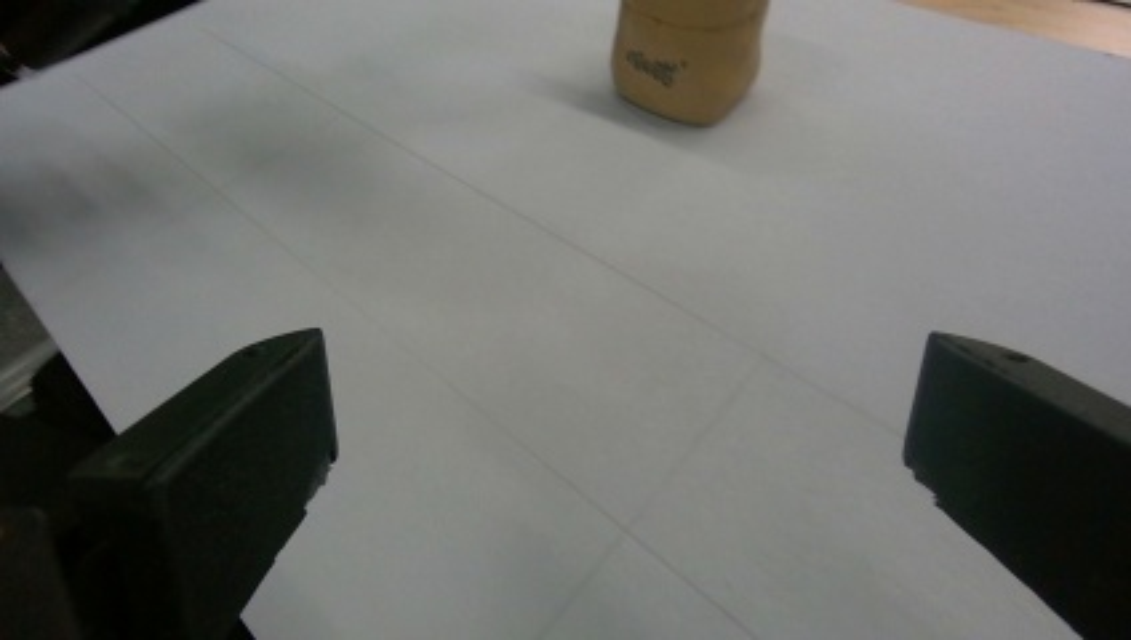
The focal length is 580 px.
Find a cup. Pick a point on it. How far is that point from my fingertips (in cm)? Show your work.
Where the fingertips would meet: at (610, 353), depth ≈ 11.2 cm
Cup: at (689, 49), depth ≈ 29.3 cm
Ahead = object depth - fingertip depth = 29.3 - 11.2 = 18.1 cm
Right of the fingertips ≈ 5.5 cm
Down from the fingertips ≈ -14.4 cm
Total distance = √(ahead² + right² + down²) = √(18.1² + 5.5² + (-14.4)²) = 23.8 cm
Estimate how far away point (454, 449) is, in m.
0.23
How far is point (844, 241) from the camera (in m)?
0.27
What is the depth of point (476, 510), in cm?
21.5
